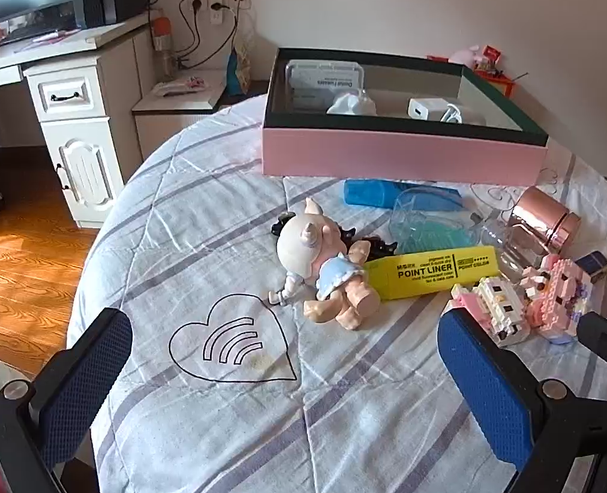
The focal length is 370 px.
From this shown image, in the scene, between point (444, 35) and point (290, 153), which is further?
point (444, 35)

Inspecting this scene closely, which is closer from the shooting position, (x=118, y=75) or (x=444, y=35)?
(x=118, y=75)

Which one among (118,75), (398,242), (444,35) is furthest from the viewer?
(444,35)

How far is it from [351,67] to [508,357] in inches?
14.59

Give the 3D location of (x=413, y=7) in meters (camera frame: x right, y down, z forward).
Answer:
(0.452, -0.922, 1.188)

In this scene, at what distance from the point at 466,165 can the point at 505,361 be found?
274 mm

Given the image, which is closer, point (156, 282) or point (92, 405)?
point (92, 405)

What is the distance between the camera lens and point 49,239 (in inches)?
47.94

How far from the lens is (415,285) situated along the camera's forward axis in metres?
0.213

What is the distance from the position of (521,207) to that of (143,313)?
27.9 centimetres

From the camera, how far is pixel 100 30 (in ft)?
2.845

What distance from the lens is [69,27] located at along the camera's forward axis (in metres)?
0.958

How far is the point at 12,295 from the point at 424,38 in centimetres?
186.0

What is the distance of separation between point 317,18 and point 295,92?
109.9 cm

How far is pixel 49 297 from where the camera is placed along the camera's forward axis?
1.024 m

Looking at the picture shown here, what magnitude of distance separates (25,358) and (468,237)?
1.173 meters

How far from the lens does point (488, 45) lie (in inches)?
49.86

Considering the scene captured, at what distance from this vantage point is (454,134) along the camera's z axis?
0.966 ft

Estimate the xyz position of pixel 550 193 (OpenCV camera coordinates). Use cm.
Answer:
(25.9, -4.7, 32.0)

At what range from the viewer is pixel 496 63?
1.316 meters

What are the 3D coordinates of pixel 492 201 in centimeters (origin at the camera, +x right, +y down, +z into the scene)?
(17.4, -3.7, 30.7)

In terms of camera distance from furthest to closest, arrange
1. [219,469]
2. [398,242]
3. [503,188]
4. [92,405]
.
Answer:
[503,188] → [398,242] → [219,469] → [92,405]

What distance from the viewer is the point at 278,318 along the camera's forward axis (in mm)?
208
